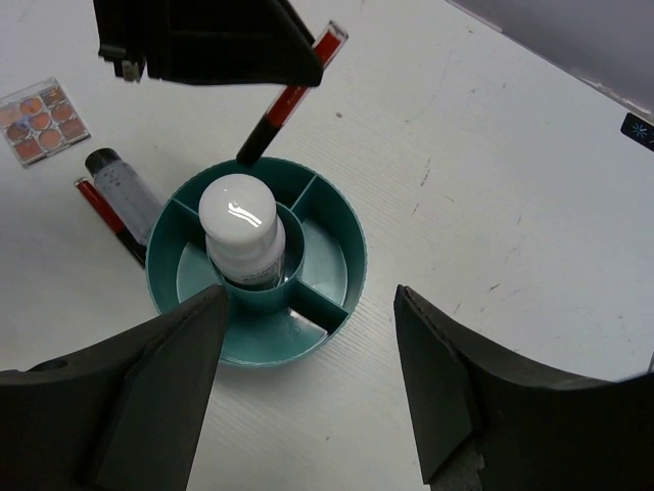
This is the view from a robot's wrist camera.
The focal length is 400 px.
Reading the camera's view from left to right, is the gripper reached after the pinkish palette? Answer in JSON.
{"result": "yes"}
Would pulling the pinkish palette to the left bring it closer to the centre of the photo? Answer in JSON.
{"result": "no"}
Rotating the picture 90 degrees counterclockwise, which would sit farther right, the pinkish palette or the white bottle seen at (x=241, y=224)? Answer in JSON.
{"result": "the white bottle"}
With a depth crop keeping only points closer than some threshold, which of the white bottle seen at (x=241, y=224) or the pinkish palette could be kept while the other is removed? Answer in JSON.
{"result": "the white bottle"}
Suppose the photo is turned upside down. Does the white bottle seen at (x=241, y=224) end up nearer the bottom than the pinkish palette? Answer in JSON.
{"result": "no"}
